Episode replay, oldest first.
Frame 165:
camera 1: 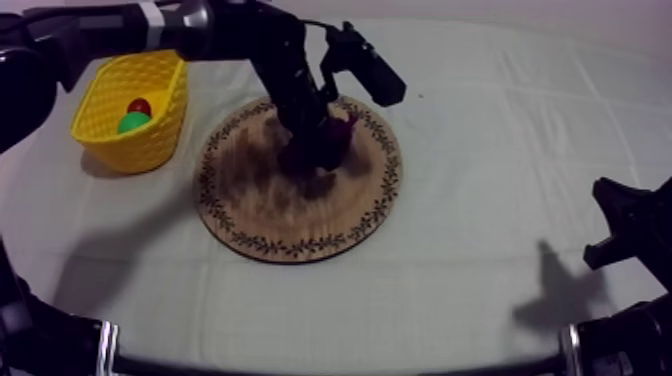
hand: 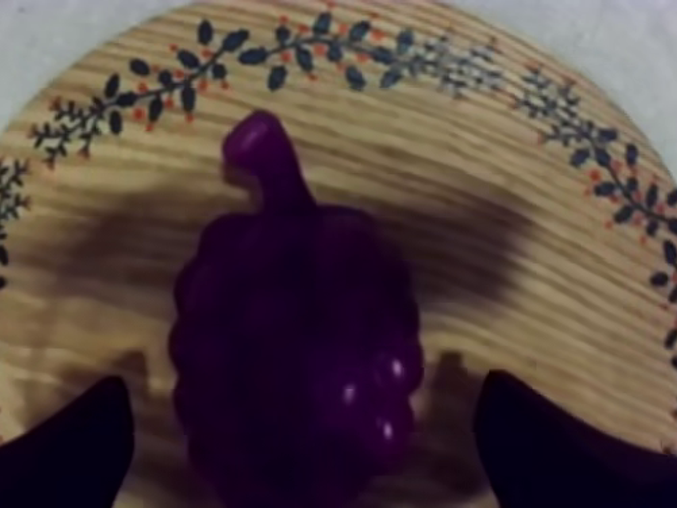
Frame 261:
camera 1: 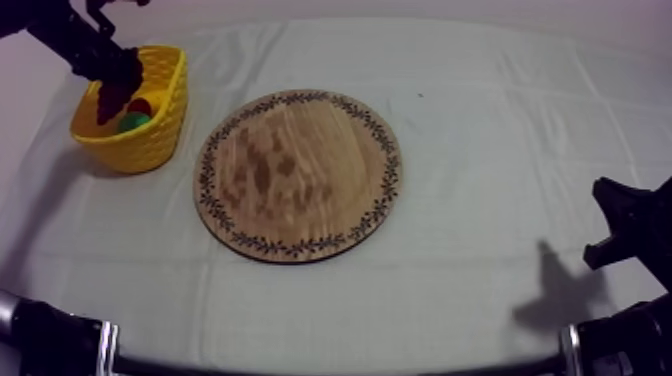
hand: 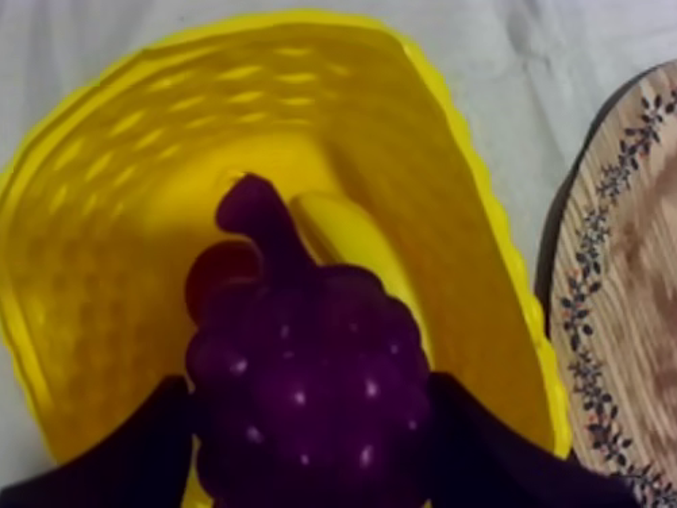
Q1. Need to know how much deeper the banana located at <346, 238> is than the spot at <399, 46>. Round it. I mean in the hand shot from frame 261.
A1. Behind the spot at <399, 46>, at a greater camera distance, sits the banana located at <346, 238>, by 0.08 m.

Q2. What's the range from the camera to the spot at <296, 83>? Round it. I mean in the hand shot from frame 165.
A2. Seen from the camera, the spot at <296, 83> lies at a depth of 0.16 m.

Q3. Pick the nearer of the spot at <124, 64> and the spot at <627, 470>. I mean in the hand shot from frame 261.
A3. Of the two, the spot at <124, 64> and the spot at <627, 470>, the one nearest the camera is the spot at <124, 64>.

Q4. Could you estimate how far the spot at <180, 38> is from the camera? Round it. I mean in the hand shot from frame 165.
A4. Along the camera's viewing axis, the spot at <180, 38> is 0.16 m out.

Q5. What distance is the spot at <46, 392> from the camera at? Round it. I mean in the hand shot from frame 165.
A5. The camera sees the spot at <46, 392> at a depth of 0.18 m.

